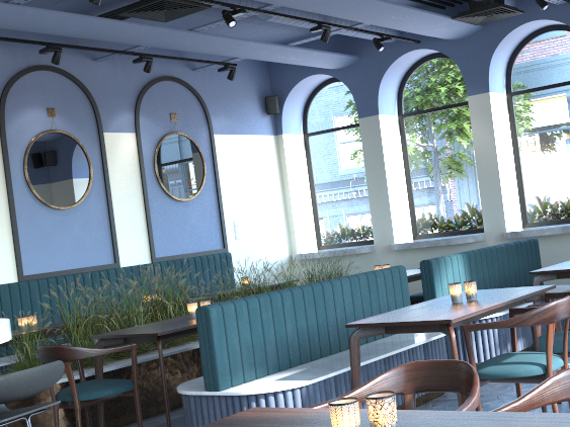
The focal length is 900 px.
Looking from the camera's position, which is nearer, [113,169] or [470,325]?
[470,325]

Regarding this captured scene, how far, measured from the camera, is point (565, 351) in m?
4.75

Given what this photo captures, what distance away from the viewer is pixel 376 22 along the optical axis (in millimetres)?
9413

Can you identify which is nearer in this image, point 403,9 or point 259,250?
point 403,9

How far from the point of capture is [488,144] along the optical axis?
34.9 feet

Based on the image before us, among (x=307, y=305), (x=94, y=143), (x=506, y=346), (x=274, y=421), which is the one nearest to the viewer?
(x=274, y=421)

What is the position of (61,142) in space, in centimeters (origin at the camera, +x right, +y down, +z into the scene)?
(-238, -76, 982)

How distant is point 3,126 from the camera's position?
9.29 metres

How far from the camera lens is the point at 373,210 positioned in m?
11.7

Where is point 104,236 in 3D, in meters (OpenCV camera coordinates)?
(-1.99, 0.25, 10.14)

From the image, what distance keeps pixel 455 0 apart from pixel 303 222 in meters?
3.85

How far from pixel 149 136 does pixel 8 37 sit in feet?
7.76

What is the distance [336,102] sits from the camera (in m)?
12.6

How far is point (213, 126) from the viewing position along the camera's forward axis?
11.7 metres

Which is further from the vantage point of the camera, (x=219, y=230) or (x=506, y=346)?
(x=219, y=230)

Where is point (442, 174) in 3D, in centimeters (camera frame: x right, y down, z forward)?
(206, -51, 1161)

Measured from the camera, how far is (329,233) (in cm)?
1282

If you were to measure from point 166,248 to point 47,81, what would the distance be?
237cm

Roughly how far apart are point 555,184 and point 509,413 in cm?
873

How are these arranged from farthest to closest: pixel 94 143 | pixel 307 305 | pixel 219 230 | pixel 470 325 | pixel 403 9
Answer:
pixel 219 230 > pixel 94 143 > pixel 403 9 > pixel 307 305 > pixel 470 325

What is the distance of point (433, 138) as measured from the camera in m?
11.7

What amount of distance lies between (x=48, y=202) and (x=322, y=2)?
3.59m

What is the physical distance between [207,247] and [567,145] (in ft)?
15.1
